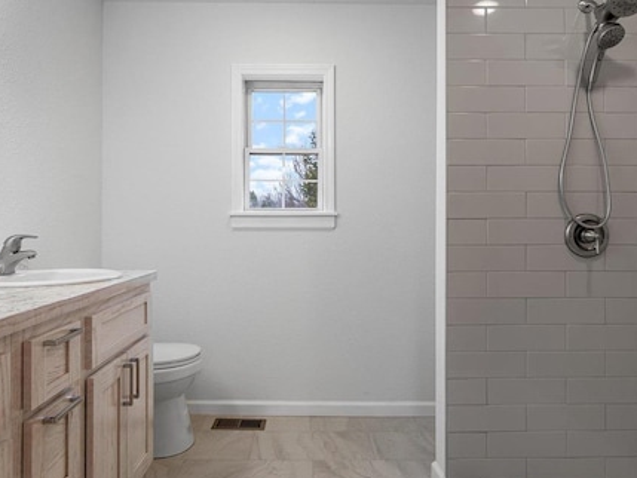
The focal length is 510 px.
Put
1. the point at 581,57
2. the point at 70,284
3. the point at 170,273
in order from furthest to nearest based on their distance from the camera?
the point at 170,273
the point at 581,57
the point at 70,284

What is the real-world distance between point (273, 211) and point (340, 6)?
124cm

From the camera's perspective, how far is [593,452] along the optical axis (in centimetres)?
213

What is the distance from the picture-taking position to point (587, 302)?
212cm

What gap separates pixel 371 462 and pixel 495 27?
1.96 meters

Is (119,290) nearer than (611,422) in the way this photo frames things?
Yes

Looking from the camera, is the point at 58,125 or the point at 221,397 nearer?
the point at 58,125

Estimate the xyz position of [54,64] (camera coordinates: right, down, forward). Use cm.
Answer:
(-124, -82, 232)

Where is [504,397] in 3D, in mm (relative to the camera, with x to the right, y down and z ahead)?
(744, 637, 2111)

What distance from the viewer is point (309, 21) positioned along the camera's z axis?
294 cm

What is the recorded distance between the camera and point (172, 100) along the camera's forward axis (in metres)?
2.91

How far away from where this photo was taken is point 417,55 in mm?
2971

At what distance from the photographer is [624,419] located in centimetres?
213

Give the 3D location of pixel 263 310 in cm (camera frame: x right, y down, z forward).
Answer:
(-32, 42, 295)

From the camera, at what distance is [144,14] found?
114 inches

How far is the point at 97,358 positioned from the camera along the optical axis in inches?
58.0

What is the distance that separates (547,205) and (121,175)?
7.28ft

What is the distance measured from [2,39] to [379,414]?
8.55ft

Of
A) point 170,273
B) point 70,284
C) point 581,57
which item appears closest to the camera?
point 70,284

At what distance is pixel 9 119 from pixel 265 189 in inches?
56.5

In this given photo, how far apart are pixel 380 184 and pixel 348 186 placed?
0.19 meters

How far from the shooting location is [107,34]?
2877mm

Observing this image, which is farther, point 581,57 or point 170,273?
point 170,273
